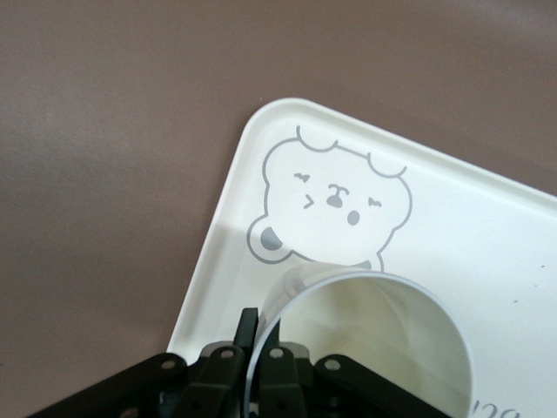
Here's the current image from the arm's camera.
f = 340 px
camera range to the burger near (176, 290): no burger visible
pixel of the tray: (487, 209)
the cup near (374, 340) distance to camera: 186 mm
